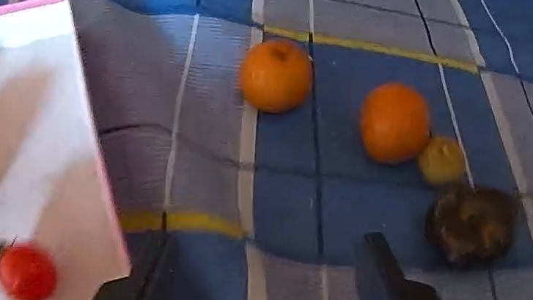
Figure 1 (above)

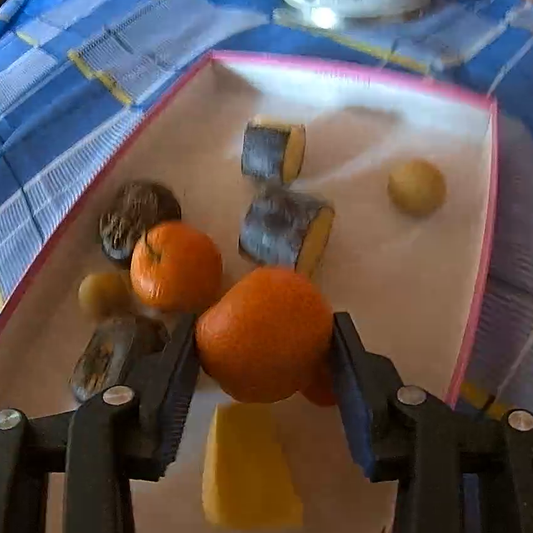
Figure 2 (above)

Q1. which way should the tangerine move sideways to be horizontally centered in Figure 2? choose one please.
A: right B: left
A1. A: right

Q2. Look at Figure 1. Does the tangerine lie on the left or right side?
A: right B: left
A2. A: right

